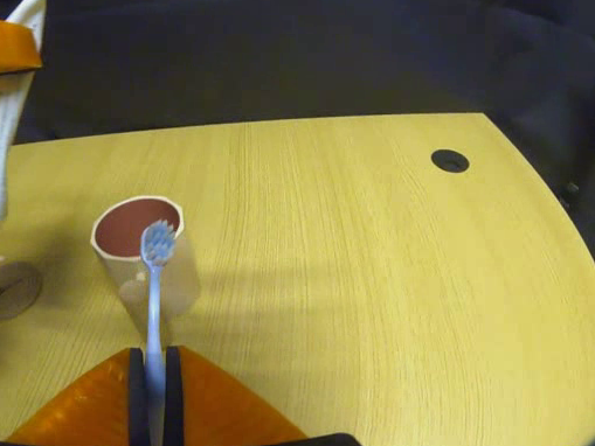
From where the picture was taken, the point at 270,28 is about 16.8 in away.
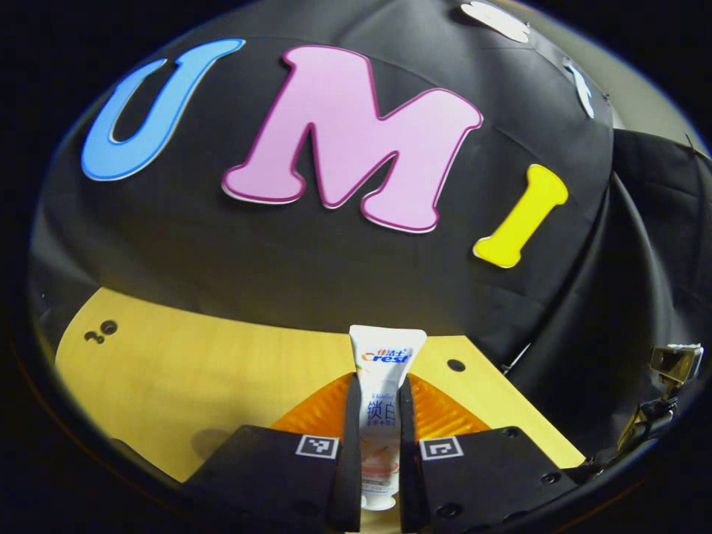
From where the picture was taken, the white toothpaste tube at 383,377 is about 4.6 in away.
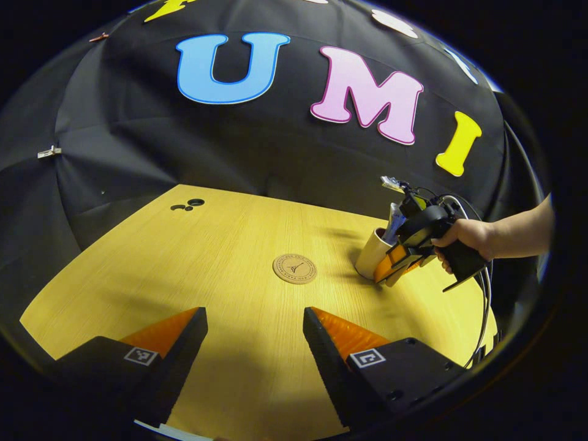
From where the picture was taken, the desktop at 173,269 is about 11.2 in away.
